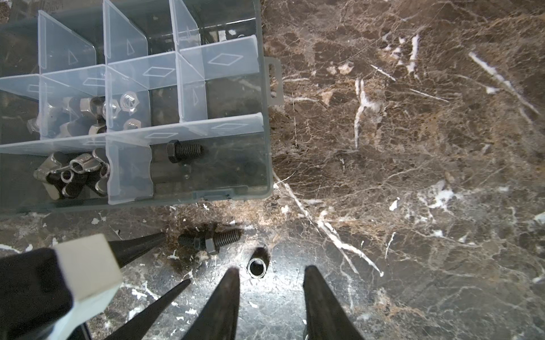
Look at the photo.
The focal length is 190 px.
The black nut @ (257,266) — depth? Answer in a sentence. Looking through the camera, the black nut @ (257,266) is about 207 mm away.
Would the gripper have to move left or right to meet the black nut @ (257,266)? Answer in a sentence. From the hand's current position, the black nut @ (257,266) is to the left.
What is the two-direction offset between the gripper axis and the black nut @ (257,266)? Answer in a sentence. The sideways and vertical offset from the gripper's axis to the black nut @ (257,266) is 17 mm left and 93 mm down.
